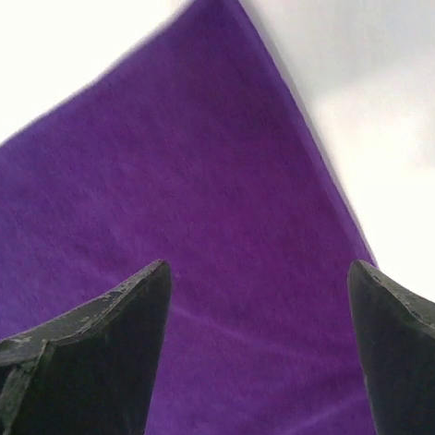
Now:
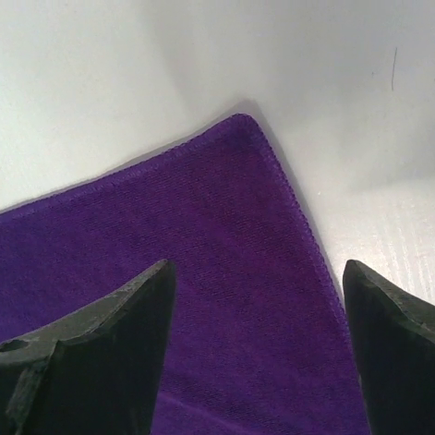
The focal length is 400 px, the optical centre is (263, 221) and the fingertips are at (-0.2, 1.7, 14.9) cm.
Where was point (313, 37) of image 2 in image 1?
out of view
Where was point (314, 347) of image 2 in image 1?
[310, 236]
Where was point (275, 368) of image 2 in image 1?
[275, 266]
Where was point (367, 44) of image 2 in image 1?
out of view
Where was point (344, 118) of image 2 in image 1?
out of view
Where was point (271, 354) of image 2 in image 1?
[268, 247]
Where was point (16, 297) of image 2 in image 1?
[36, 216]
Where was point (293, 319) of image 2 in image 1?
[287, 206]
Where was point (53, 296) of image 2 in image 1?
[66, 209]
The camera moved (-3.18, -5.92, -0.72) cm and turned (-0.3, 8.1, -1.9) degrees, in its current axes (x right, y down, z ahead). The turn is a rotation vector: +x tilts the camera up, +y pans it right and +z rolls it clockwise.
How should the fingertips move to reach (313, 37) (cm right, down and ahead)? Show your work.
Same point in image 1: out of view, so can't triangulate
Estimated depth ≈ 15.9 cm
Right of the camera = (x - centre x) · depth / focal length = (313 - 263) · 15.9 / 400 = 2.0 cm
Down from the camera = (y - centre y) · depth / focal length = (37 - 221) · 15.9 / 400 = -7.3 cm
From the fingertips = (right, down, depth) - fingertips = (2.0, -7.3, 15.9) - (-0.2, 1.7, 14.9) = (2.2, -9.0, 1.0) cm
Is that point where the fingertips would close? no
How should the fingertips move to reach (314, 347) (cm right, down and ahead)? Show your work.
Same point in image 1: (310, 236)
Lens distortion: small
Corrected for the turn = (310, 236) rotated by (0.3, -8.1, 1.9) degrees = (253, 234)
Disparity in y = 234 - 347 = -113 px
Pixels from centre = 234 - 221 = 13 px
Depth = (focal length · move down - pixels from centre · move ahead) / disparity = (400 · (-5.92) - 13 · (-0.72)) / (-113) = (-2368 - (-9.36)) / (-113) = -2358.64 / (-113) = 20.9 cm
Right of the camera = (x - centre x) · depth / focal length = (314 - 263) · 20.9 / 400 = 2.7 cm
Down from the camera = (y - centre y) · depth / focal length = (347 - 221) · 20.9 / 400 = 6.6 cm
From the fingertips = (right, down, depth) - fingertips = (2.7, 6.6, 20.9) - (-0.2, 1.7, 14.9) = (2.9, 4.9, 6.0) cm
Is that point where the fingertips would close? no
